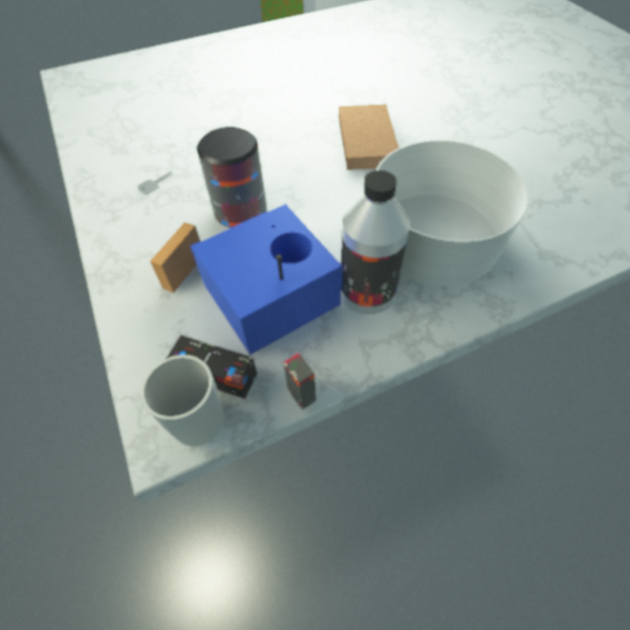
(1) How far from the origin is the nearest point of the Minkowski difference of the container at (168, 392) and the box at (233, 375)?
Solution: 7 millimeters
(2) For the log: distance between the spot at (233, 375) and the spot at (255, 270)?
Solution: 110 millimeters
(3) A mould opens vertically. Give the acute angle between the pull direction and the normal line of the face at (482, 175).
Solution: 85°
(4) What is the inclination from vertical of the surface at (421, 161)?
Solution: 4°
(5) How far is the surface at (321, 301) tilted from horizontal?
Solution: 90°
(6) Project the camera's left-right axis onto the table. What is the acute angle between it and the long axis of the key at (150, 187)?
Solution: 47°
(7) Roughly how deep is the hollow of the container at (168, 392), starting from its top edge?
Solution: 77 millimeters
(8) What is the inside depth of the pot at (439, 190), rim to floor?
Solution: 85 millimeters
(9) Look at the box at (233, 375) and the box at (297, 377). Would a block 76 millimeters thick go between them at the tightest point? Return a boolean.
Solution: False
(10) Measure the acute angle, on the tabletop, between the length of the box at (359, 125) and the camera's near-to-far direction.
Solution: 2°
